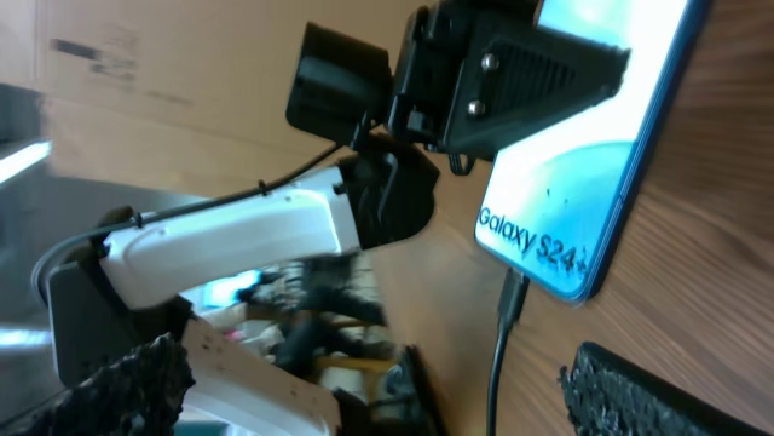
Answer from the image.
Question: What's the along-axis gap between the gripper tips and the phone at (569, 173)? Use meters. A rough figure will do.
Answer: 0.07 m

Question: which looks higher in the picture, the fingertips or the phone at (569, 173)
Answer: the phone at (569, 173)

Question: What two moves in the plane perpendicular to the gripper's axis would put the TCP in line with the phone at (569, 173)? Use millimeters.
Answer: right: 68 mm / up: 25 mm

